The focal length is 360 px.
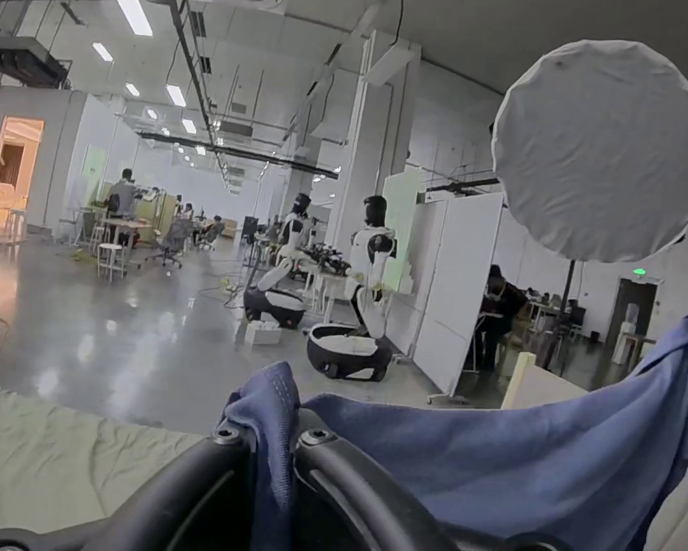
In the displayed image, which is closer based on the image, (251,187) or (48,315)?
(48,315)

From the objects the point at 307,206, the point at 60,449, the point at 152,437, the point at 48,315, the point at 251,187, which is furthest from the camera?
the point at 251,187

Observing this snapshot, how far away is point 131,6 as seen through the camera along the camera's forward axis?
2.87m

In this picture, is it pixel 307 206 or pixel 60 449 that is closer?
pixel 60 449

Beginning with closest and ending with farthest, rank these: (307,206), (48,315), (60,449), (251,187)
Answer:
(60,449)
(48,315)
(307,206)
(251,187)

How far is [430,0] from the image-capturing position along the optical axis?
14.329 ft

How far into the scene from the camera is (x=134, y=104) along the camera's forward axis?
5977mm

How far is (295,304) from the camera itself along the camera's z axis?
13.475 ft

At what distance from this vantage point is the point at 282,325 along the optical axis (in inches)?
157.21

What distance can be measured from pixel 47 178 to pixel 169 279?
3.31m

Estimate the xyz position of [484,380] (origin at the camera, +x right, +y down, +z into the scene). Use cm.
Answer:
(160.1, 116.4, 382.5)

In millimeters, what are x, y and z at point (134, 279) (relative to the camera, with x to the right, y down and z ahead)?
(-2924, 91, 4510)

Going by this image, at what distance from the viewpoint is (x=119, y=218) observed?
16.113 feet

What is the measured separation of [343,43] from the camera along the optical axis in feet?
19.25

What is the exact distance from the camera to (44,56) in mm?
3959

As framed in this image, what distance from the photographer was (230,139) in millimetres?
7145

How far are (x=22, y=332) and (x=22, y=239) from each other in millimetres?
4072

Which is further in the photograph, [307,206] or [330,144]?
[330,144]

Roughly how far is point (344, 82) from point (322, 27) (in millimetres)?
1345

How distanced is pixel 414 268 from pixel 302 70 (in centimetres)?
555.1

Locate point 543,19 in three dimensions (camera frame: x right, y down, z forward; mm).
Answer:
(3127, -3563, 3946)

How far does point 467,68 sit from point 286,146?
415.6cm

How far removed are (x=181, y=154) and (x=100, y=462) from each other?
23.202ft
